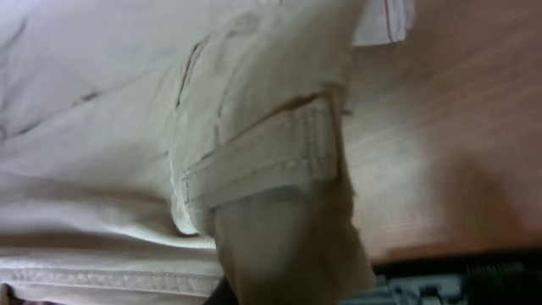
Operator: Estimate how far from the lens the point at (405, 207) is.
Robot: 11.3in.
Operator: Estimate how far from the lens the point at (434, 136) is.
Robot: 9.6in.
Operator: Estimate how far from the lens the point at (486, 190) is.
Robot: 10.0in.
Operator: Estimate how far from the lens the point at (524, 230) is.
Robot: 9.9in.
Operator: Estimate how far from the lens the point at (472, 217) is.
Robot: 10.6in.
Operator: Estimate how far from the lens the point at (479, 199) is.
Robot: 10.2in.
